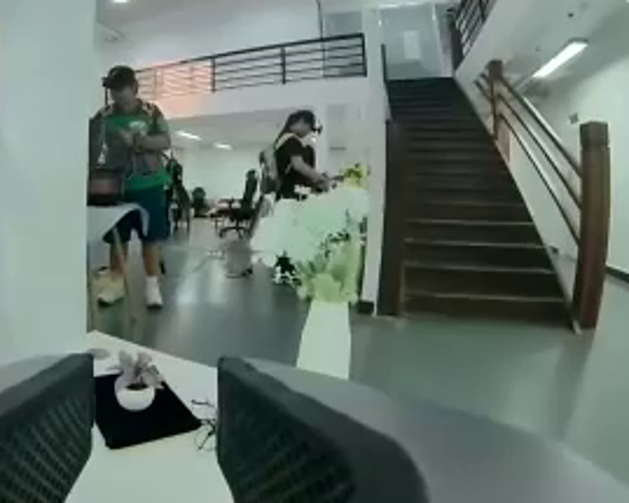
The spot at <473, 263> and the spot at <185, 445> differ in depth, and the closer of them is the spot at <185, 445>.
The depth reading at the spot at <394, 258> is 2.54 m.
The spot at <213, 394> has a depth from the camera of 0.60 m.
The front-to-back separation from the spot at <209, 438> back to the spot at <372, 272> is 2.10 m.
